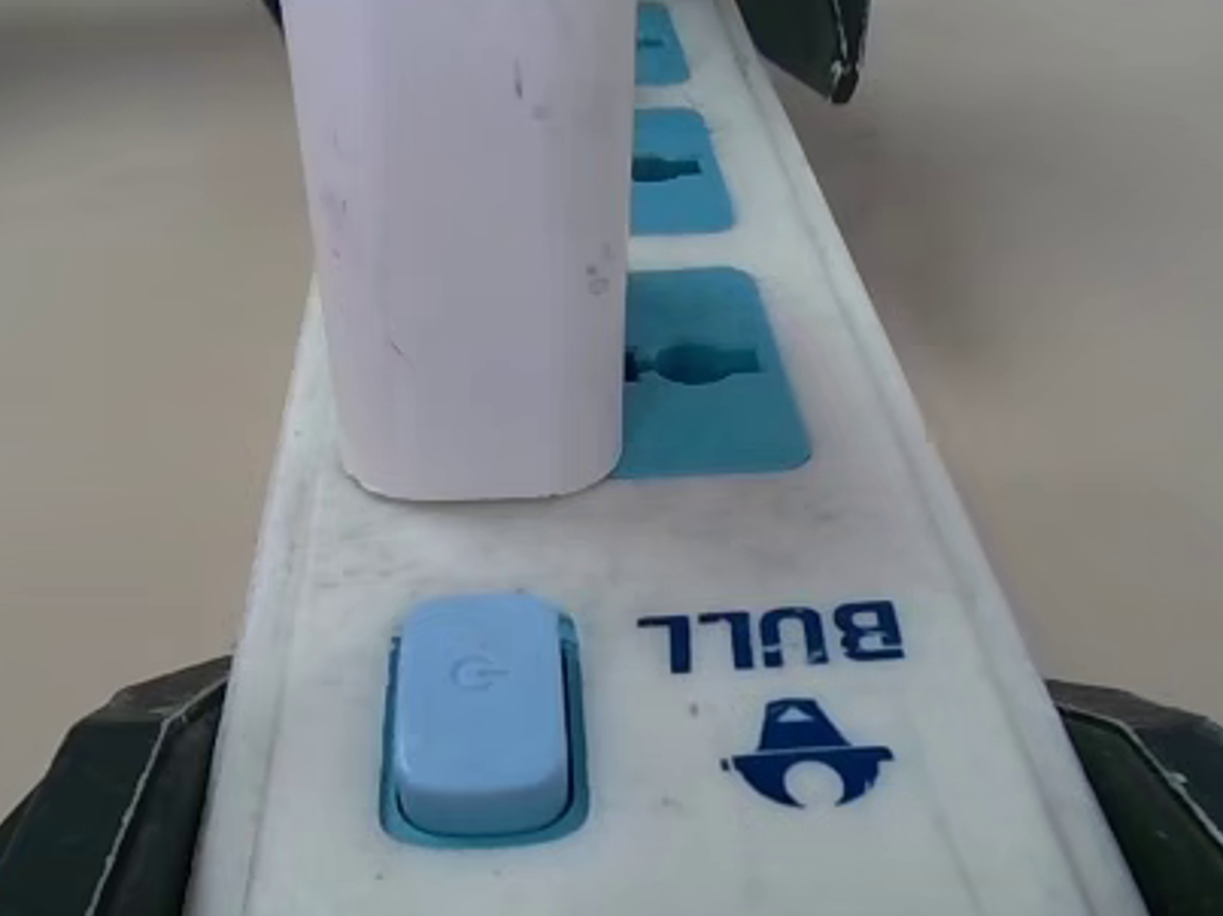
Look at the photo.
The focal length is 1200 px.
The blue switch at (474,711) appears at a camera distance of 7 cm.
